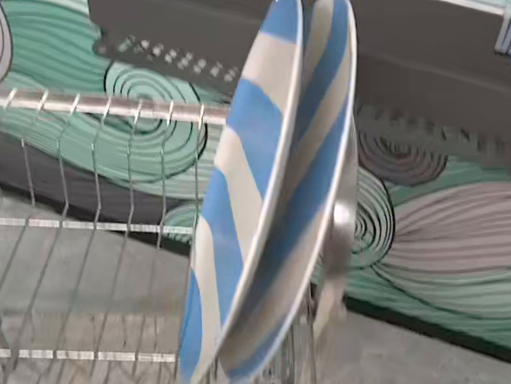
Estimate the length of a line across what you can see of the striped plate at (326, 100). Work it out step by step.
Physical span ≈ 16.2 cm
Opposite edges: (250, 377), (349, 5)
Span in pixels = √((349 - 250)² + (377 - 5)²) = 385 px
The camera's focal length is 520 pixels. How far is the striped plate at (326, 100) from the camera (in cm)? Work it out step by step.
Distance from the camera = focal length · physical span / span in pixels = 520 · 16.2 / 385 = 21.9 cm
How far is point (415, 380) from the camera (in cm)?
64.3
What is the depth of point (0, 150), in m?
0.788
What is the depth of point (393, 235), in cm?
66.9
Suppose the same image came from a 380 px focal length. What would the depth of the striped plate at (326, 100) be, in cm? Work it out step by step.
Distance from the camera = focal length · physical span / span in pixels = 380 · 16.2 / 385 = 16.0 cm
